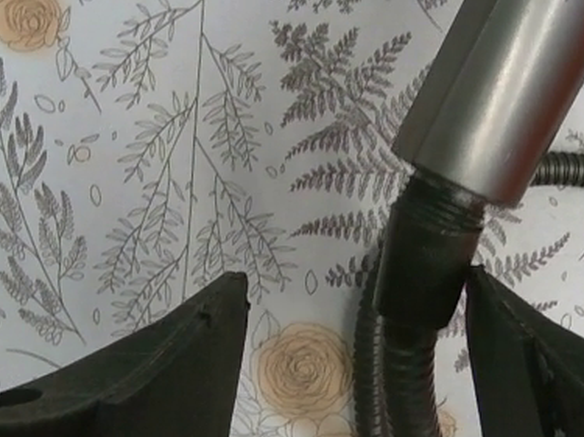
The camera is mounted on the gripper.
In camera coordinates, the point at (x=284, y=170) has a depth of 24.2 cm.
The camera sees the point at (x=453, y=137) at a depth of 12.5 cm.
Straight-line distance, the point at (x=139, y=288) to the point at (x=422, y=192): 14.7 cm.
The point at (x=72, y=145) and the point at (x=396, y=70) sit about 12.9 cm from each other.
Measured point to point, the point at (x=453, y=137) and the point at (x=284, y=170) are 12.3 cm apart.
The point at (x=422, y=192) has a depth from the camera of 13.4 cm.
